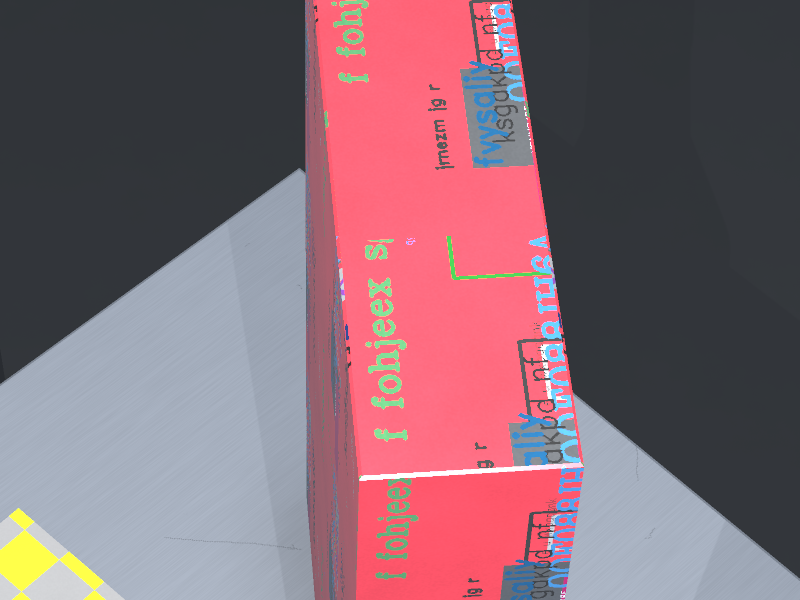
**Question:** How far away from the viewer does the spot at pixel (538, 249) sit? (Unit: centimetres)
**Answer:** 67.6 centimetres.

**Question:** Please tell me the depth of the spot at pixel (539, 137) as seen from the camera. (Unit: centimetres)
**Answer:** About 221.3 centimetres.

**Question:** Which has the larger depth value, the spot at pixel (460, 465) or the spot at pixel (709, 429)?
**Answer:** The spot at pixel (709, 429) is deeper.

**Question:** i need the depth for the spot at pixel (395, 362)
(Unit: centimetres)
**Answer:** 65.4 centimetres from the camera.

